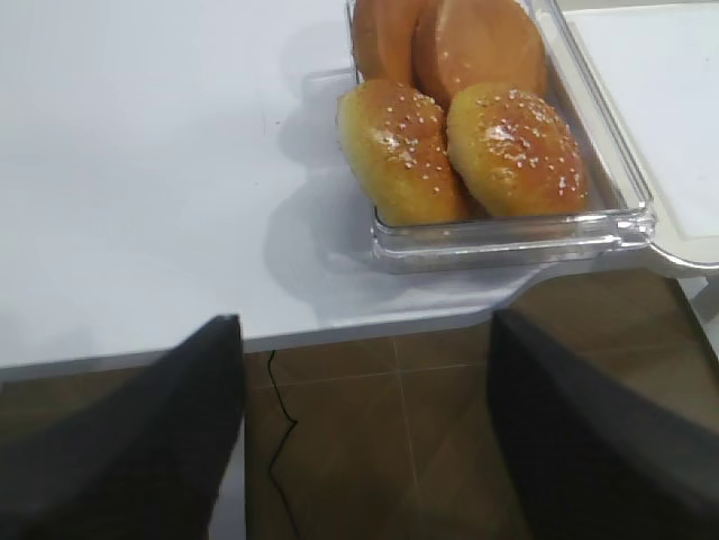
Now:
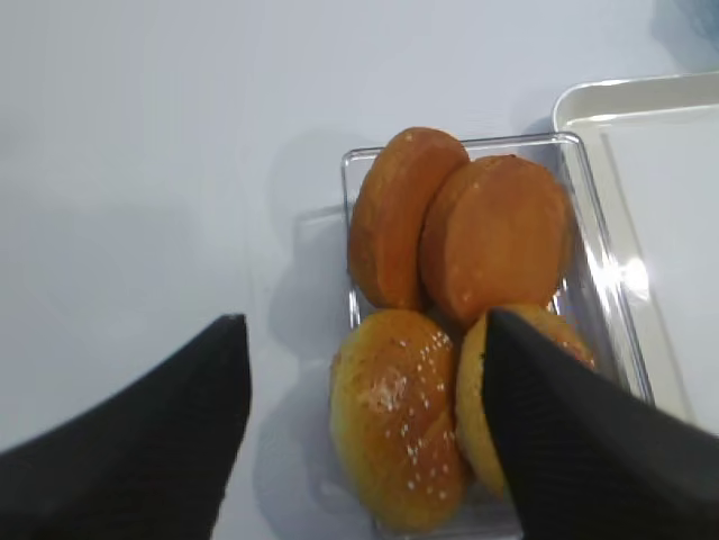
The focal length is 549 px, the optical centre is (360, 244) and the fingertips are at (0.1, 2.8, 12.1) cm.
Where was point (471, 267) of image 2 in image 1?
[459, 56]
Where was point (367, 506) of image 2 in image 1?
[369, 193]
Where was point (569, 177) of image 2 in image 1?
[541, 23]
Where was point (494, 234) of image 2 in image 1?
[479, 35]
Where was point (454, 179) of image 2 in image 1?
out of view
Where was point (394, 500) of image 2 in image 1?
[394, 178]
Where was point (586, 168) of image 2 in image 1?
[560, 18]
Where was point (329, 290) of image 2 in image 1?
[333, 124]
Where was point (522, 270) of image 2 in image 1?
[504, 75]
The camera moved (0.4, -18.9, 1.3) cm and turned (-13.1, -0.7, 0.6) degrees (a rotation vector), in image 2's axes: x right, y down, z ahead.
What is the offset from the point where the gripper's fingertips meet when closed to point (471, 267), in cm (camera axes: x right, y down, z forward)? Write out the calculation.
Match in image 1: (459, 56)
Lens distortion: small
Corrected for the turn = (459, 56) rotated by (13.1, 0.7, -0.6) degrees = (475, -101)
Disparity in y = -101 - 267 = -368 px
Pixels from centre = -101 - 244 = -345 px
Depth = (focal length · move down - pixels from centre · move ahead) / disparity = (549 · (-18.9) - (-345) · 1.3) / (-368) = (-10376.1 - (-448.5)) / (-368) = -9927.6 / (-368) = 27.0 cm
Right of the camera = (x - centre x) · depth / focal length = (471 - 360) · 27.0 / 549 = 5.5 cm
Down from the camera = (y - centre y) · depth / focal length = (267 - 244) · 27.0 / 549 = 1.1 cm
Offset = (right, down, depth) - fingertips = (5.5, 1.1, 27.0) - (0.1, 2.8, 12.1) = (5.4, -1.7, 14.9) cm
Between the fingers? no
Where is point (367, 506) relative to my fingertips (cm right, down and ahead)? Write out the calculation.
Match in image 1: (369, 193)
Lens distortion: small
Corrected for the turn = (369, 193) rotated by (13.1, 0.7, -0.6) degrees = (375, 61)
Disparity in y = 61 - 506 = -445 px
Pixels from centre = 61 - 244 = -183 px
Depth = (focal length · move down - pixels from centre · move ahead) / disparity = (549 · (-18.9) - (-183) · 1.3) / (-445) = (-10376.1 - (-237.9)) / (-445) = -10138.2 / (-445) = 22.8 cm
Right of the camera = (x - centre x) · depth / focal length = (367 - 360) · 22.8 / 549 = 0.3 cm
Down from the camera = (y - centre y) · depth / focal length = (506 - 244) · 22.8 / 549 = 10.9 cm
Offset = (right, down, depth) - fingertips = (0.3, 10.9, 22.8) - (0.1, 2.8, 12.1) = (0.2, 8.1, 10.7) cm
Between the fingers? no
